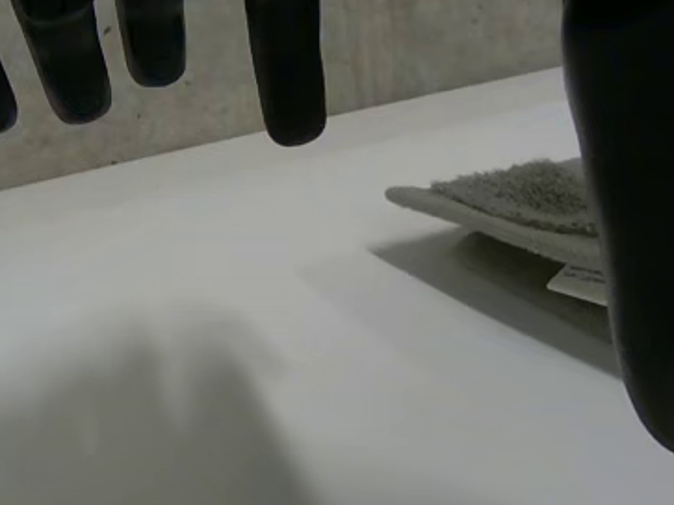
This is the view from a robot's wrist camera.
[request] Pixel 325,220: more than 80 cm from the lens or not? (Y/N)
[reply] N
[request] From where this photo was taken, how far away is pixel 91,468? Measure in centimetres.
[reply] 21
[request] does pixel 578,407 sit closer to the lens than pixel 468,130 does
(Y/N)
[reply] Y
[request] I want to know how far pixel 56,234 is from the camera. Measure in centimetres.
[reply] 42
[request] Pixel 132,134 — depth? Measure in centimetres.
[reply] 59
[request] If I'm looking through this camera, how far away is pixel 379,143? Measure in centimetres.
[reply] 53
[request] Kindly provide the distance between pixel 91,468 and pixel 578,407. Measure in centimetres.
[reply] 14
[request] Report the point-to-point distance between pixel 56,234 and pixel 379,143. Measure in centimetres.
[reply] 23
